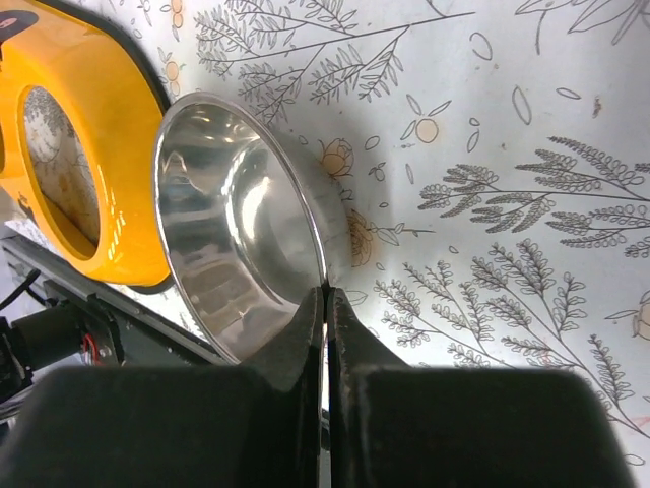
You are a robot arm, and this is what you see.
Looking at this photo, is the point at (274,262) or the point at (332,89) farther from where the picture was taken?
The more distant is the point at (274,262).

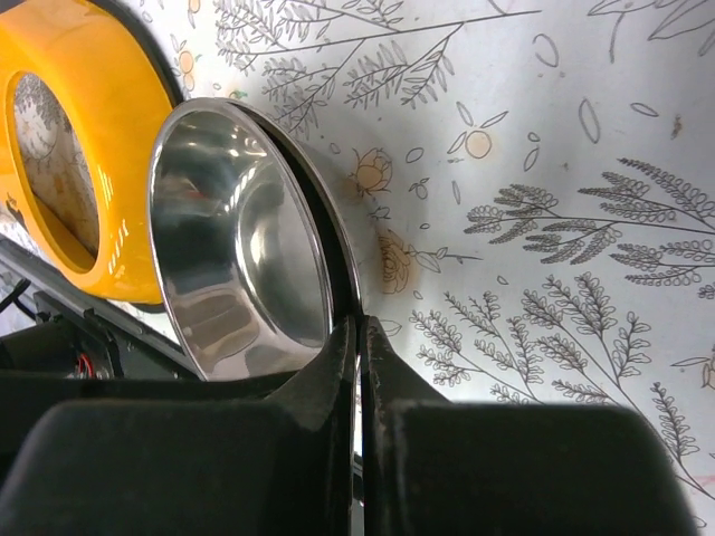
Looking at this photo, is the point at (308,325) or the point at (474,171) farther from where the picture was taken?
The more distant is the point at (308,325).

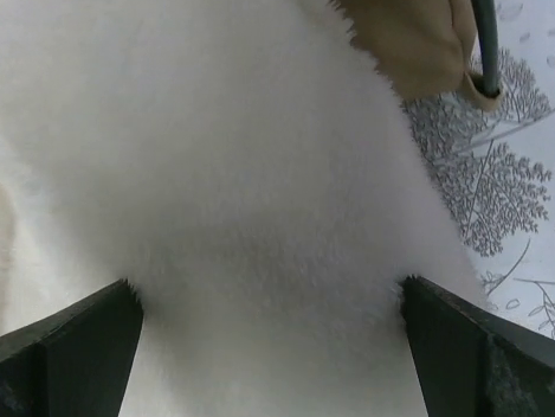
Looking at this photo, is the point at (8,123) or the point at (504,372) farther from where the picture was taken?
The more distant is the point at (8,123).

